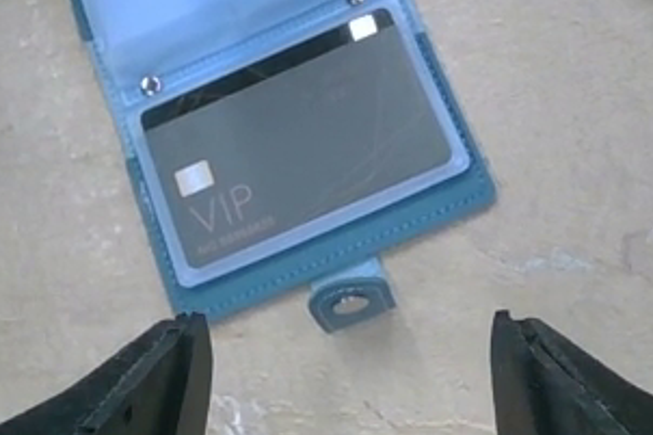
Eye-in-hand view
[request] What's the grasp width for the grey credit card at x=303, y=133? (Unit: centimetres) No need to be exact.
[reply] Somewhere near 5 centimetres.
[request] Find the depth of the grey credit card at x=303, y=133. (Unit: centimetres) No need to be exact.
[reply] The camera is 29 centimetres from the grey credit card at x=303, y=133.
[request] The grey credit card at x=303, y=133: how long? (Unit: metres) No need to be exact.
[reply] About 0.09 metres, I think.
